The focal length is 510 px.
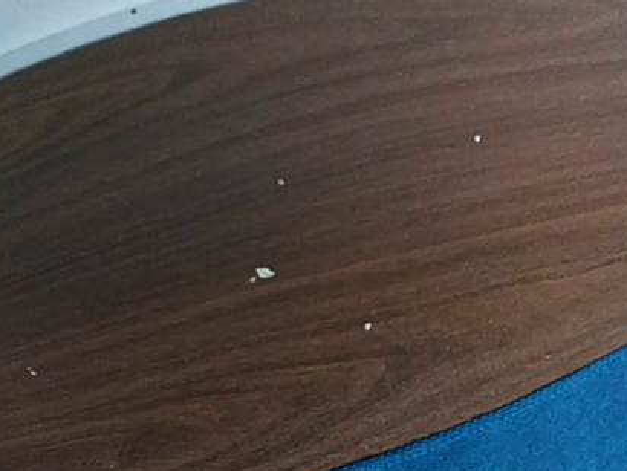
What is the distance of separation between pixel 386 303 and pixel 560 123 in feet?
0.519

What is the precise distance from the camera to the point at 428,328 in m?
0.238

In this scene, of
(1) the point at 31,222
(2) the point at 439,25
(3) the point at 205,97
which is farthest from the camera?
(2) the point at 439,25

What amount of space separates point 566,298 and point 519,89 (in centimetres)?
13.0

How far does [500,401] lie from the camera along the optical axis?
0.228m

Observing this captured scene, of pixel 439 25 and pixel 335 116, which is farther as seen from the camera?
pixel 439 25

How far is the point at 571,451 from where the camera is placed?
8.55 inches

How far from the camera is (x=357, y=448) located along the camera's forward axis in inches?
8.61

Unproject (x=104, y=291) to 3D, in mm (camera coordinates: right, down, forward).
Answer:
(-103, 26, 239)

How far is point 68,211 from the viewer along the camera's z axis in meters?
0.252

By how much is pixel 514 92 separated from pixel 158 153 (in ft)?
0.683

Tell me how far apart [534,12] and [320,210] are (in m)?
0.214

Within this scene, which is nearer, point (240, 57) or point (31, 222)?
point (31, 222)

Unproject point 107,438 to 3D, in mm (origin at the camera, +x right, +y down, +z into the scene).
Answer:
(-98, 93, 215)

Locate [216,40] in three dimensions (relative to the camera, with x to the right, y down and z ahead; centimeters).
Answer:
(-5.9, -11.7, 29.2)

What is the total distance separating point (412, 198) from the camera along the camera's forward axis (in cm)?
26.1

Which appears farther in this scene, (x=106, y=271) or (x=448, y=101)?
(x=448, y=101)

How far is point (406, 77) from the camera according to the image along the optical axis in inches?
11.28

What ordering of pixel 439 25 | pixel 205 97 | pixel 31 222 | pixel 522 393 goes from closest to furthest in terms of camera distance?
pixel 522 393, pixel 31 222, pixel 205 97, pixel 439 25

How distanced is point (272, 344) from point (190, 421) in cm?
5.3

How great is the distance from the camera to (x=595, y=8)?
32.1cm

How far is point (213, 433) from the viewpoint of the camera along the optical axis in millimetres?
219

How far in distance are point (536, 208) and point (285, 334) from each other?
0.491 feet
